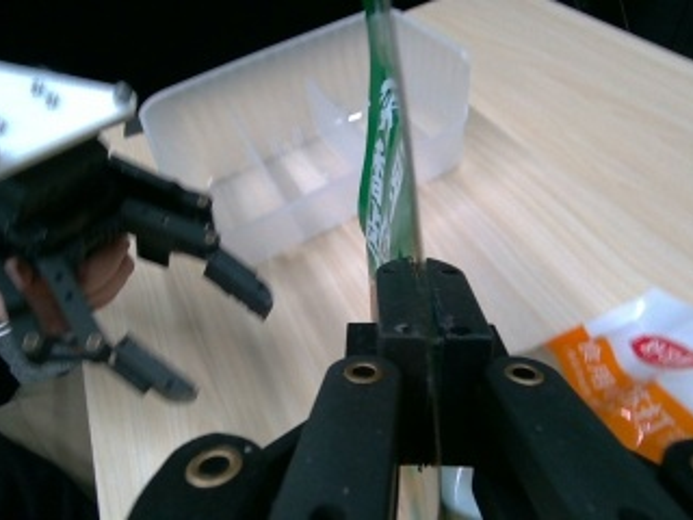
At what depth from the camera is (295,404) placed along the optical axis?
0.971 ft

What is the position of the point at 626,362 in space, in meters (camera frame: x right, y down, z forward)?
(0.159, 0.058, 0.259)

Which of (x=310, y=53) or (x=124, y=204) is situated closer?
(x=124, y=204)

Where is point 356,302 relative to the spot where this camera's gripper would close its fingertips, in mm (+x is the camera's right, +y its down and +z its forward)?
(-7, 24, 224)

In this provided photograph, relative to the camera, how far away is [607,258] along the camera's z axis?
0.319m

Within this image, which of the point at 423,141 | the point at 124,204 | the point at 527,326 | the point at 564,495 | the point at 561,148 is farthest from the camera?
the point at 561,148

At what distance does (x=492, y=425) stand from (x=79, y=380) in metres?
0.462

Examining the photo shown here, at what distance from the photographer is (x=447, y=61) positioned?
37.1 centimetres

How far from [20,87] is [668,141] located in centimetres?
44.3

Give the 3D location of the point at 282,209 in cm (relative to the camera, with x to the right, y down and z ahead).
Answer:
(-4.4, -3.6, 33.3)

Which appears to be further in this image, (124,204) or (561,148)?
(561,148)

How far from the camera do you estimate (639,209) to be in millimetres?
341

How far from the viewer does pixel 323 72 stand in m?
0.431

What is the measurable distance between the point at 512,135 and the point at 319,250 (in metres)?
0.207

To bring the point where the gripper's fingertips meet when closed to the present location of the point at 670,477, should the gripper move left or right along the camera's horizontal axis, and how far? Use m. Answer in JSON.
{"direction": "right", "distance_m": 0.023}

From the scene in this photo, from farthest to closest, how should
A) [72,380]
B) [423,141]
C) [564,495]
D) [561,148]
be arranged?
[72,380], [561,148], [423,141], [564,495]

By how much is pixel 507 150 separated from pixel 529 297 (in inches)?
6.20

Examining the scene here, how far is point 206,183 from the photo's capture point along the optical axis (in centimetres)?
44.2

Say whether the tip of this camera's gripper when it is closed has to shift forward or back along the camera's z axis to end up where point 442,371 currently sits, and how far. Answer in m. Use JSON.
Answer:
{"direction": "back", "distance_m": 0.037}

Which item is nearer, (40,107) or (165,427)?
(40,107)

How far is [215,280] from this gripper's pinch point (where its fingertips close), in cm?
15.8

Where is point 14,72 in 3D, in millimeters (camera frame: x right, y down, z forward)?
(-131, -74, 191)

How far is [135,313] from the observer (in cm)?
36.8

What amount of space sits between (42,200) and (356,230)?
0.219m

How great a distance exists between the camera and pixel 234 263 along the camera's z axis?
0.240 m

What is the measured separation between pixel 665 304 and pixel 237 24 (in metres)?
0.818

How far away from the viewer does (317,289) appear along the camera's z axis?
0.350 meters
